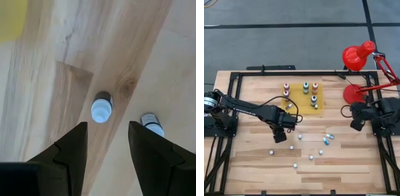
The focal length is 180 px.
What's the fingertip-to-target distance if the target is the white-capped bottle at (102, 108)?
approx. 5 cm
